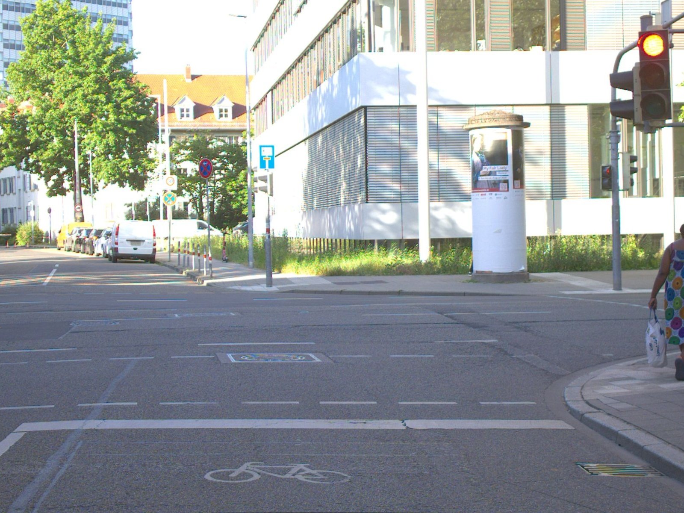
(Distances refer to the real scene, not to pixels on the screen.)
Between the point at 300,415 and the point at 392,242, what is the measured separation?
2969 cm

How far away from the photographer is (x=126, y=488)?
8.67 meters

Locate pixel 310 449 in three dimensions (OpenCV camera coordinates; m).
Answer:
(-0.22, 1.34, 10.19)

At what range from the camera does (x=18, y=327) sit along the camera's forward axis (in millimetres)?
22675

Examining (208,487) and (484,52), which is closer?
(208,487)

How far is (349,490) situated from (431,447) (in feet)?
6.42

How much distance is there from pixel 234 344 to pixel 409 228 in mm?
28783

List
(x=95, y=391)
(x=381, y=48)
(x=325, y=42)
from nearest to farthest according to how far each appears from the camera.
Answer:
(x=95, y=391) → (x=381, y=48) → (x=325, y=42)

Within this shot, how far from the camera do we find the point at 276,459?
987 cm

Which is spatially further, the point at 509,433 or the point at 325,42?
the point at 325,42

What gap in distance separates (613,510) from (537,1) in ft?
152

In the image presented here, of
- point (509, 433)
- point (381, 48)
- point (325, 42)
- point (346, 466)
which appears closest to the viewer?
point (346, 466)

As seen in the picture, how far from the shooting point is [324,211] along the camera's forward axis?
203 ft

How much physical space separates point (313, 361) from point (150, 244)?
4714 cm

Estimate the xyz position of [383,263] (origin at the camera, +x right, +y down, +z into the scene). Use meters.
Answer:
(1.17, 0.20, 41.19)

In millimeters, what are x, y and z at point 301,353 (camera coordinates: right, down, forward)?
(-478, 1138, 17340)

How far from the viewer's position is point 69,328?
22.1 meters

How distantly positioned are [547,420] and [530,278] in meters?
24.5

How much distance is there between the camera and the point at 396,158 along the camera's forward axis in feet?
155

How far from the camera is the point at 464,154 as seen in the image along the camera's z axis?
47441 mm

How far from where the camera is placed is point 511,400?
13.2 meters

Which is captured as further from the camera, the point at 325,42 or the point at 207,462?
the point at 325,42

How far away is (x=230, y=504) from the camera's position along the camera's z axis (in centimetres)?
817
